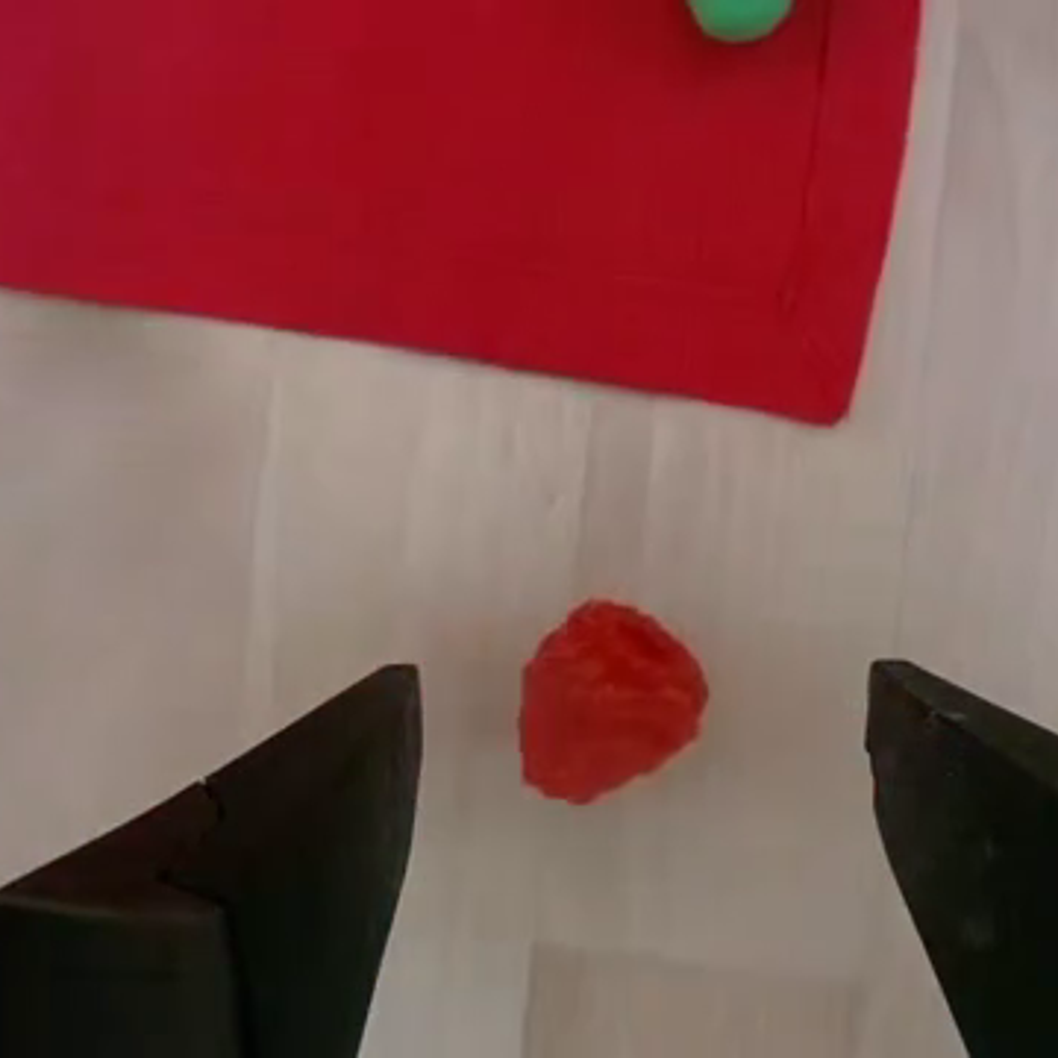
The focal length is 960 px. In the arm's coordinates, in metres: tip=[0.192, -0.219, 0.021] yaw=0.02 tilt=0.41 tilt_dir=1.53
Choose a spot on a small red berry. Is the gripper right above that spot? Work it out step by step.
Small red berry: pixel (612, 700)
Spot straight below the gripper: (615, 704)
Offset right in the picture ≈ 0.000 m
Offset up in the picture ≈ 0.000 m
Picture right, in the arm's axes = (cos(yaw), sin(yaw)) = (cos(0.02), sin(0.02)) = (1.000, 0.020)
Picture up, in the arm's axes = (-sin(yaw), cos(yaw)) = (-0.020, 1.000)
Move = offset right × picture right + offset up × picture up = 0.000 × (1.000, 0.020) + 0.000 × (-0.020, 1.000) = (0.000, 0.000) m
Target = tip + move = (0.192, -0.219) + (0.000, 0.000) = (0.192, -0.219) m
Distance to move = √(0.000² + 0.000²) = 0.000 m
Lined up (within 0.02 m)? 0.000 < 0.02, so yes
